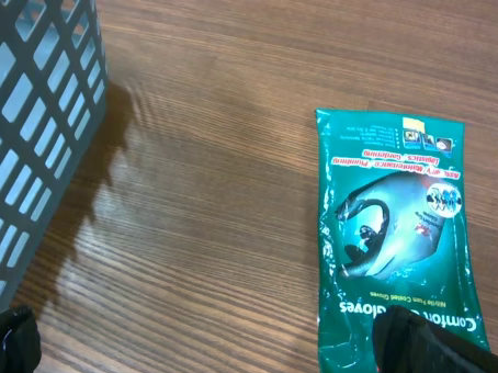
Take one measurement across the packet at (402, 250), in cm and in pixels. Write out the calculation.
True span ≈ 12.4 cm
Opposite edges: (320, 251), (467, 250)
Apparent span = √((467 - 320)² + (251 - 250)²) = 147 px
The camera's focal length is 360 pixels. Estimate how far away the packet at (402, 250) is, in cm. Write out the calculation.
Depth = focal length × true span / apparent span = 360 × 12.4 / 147 = 30.4 cm
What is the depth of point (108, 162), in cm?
33.8
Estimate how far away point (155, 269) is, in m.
0.31
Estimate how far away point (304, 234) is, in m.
0.32
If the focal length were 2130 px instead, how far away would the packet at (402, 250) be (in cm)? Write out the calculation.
Depth = focal length × true span / apparent span = 2130 × 12.4 / 147 = 179.7 cm
